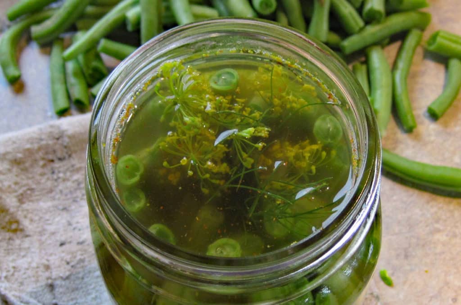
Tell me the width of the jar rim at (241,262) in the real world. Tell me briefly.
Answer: I'd put it at 7.7 cm.
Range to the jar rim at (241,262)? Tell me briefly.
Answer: It's roughly 19.4 cm from the lens.
